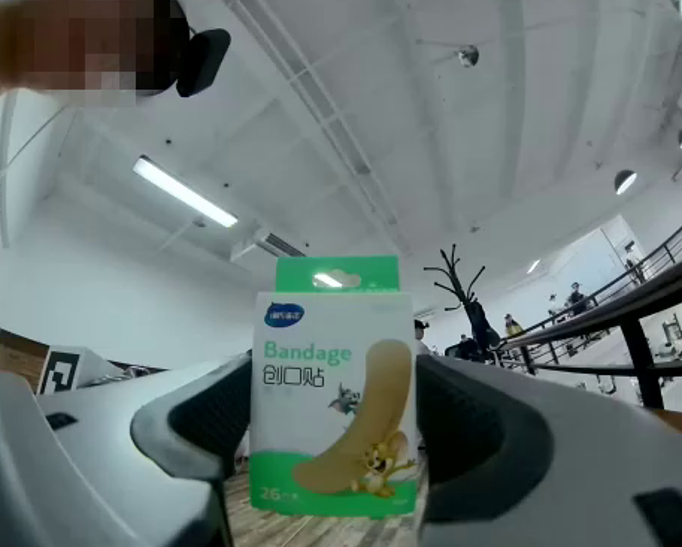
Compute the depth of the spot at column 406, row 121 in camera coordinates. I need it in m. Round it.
2.6
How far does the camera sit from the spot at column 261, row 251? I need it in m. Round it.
3.1
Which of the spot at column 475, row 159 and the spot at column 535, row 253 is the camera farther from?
spot at column 535, row 253
